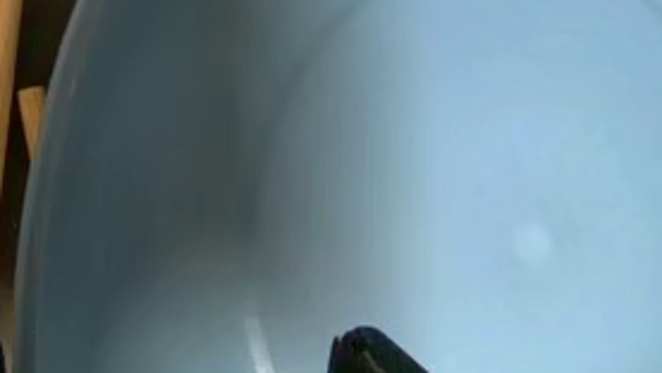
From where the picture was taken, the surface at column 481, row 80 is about 15 centimetres away.
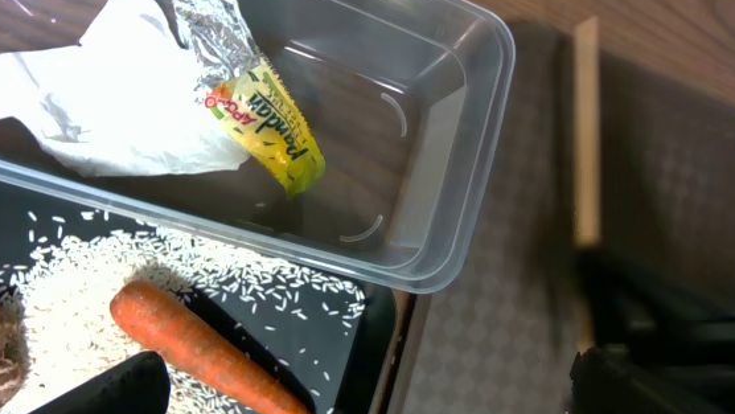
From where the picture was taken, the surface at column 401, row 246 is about 24 centimetres away.
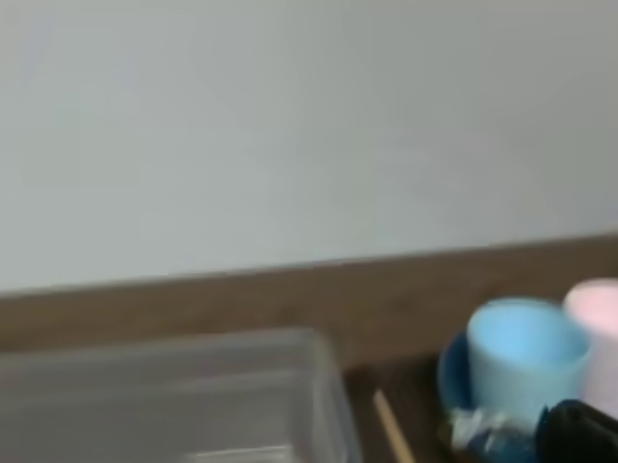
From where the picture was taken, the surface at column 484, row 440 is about 36 centimetres away.
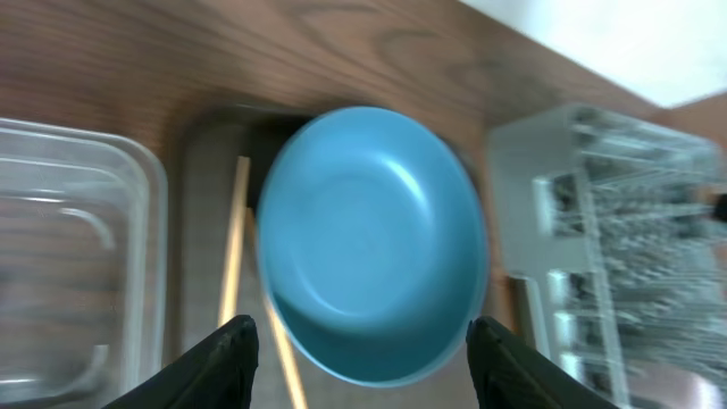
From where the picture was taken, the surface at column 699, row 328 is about 61 centimetres away.
